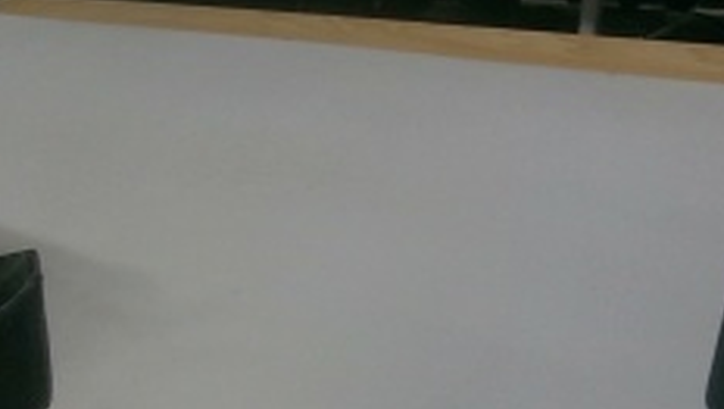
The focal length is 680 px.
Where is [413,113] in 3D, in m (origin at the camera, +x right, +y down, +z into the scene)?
(0.025, -0.045, 0.349)

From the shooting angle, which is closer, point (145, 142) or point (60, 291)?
point (60, 291)

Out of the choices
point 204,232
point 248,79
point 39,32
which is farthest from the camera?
point 39,32

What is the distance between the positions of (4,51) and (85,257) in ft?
0.952

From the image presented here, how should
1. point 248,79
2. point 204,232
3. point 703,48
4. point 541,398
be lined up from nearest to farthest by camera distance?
point 541,398
point 204,232
point 248,79
point 703,48

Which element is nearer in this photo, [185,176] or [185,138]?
[185,176]

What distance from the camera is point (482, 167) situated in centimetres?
30.4

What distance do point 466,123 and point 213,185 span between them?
12.5 centimetres

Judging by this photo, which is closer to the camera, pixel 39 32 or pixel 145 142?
pixel 145 142

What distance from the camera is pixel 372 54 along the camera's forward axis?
16.33 inches

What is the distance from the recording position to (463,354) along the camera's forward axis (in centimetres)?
21.5

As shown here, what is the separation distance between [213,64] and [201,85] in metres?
0.031

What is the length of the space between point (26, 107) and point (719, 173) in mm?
365

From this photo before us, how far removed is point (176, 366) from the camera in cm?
21.7

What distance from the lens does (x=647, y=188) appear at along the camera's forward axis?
282 millimetres

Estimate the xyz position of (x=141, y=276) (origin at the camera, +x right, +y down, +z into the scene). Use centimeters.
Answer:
(-8.6, 2.8, 25.7)

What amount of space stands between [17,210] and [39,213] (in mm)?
14

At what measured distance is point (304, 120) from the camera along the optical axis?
0.354m

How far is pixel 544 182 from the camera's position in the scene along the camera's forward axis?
0.290m

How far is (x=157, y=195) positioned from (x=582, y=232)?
18.1 cm

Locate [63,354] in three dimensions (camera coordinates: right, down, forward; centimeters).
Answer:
(-10.3, 5.2, 22.4)

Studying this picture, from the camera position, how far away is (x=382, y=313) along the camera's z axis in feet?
0.760

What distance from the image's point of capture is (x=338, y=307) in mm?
236
